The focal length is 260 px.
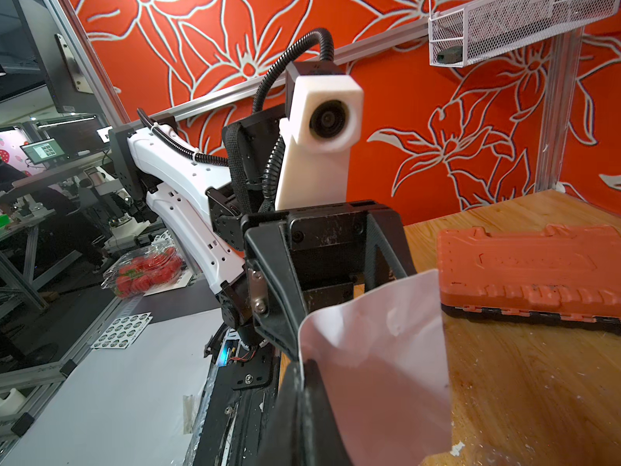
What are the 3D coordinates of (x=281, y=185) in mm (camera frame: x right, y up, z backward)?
(-21, 31, -179)

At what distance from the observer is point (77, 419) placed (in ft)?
1.586

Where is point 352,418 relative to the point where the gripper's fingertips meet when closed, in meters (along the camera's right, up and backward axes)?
(0.018, -0.016, -0.003)

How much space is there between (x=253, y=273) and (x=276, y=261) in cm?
2.7

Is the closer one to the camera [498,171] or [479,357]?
[479,357]

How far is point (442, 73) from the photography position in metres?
0.624

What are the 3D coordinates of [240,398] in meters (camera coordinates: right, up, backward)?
(-0.118, -0.257, -0.436)

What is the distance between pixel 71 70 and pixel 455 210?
107.0cm

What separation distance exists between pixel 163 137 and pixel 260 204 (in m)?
0.253

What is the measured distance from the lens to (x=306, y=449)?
63 millimetres

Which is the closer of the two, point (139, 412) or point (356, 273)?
point (356, 273)

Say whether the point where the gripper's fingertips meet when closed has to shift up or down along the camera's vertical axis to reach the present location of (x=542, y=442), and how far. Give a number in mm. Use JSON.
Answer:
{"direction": "down", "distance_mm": 169}

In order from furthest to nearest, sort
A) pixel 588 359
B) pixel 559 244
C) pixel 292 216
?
pixel 559 244
pixel 588 359
pixel 292 216

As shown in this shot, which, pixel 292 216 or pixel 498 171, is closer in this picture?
pixel 292 216

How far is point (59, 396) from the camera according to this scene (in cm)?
54.0

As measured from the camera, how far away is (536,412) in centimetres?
32.7

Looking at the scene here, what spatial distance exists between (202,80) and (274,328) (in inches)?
25.37

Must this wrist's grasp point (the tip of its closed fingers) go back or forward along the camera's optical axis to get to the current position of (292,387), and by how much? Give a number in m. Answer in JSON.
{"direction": "back", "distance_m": 0.017}

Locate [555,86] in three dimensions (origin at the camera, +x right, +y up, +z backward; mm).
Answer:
(579, 322, -626)

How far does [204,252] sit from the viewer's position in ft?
1.415

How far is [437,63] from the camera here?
1.867ft

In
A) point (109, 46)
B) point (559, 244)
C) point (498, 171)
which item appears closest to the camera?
point (559, 244)

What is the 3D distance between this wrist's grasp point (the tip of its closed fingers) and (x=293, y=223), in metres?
0.089

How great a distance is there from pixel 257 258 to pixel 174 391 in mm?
469

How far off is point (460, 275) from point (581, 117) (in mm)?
506

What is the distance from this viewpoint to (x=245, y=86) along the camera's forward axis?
0.604m

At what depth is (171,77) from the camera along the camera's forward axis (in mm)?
604
